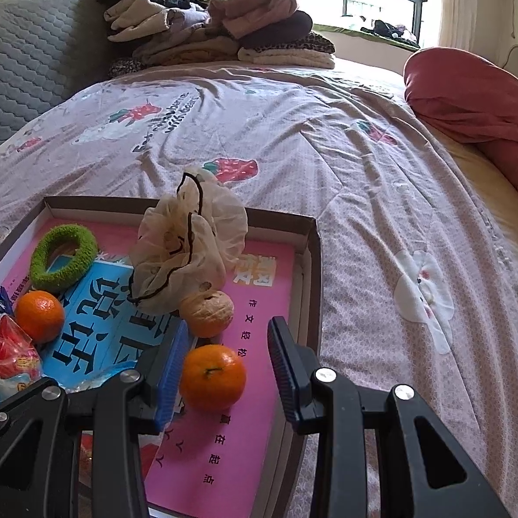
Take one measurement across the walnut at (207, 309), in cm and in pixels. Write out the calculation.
Actual size: about 2.9 cm
Edges: (195, 293), (222, 331)
Size in the image = sqrt((222 - 195)^2 + (331 - 293)^2) = 47 px
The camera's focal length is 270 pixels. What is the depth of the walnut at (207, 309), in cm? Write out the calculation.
Depth = focal length * actual size / size in the image = 270 * 2.9 / 47 = 16.7 cm
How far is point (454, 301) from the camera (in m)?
0.172
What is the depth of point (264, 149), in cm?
33.8
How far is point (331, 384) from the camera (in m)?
0.069
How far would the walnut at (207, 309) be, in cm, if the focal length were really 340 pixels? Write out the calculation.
Depth = focal length * actual size / size in the image = 340 * 2.9 / 47 = 21.0 cm
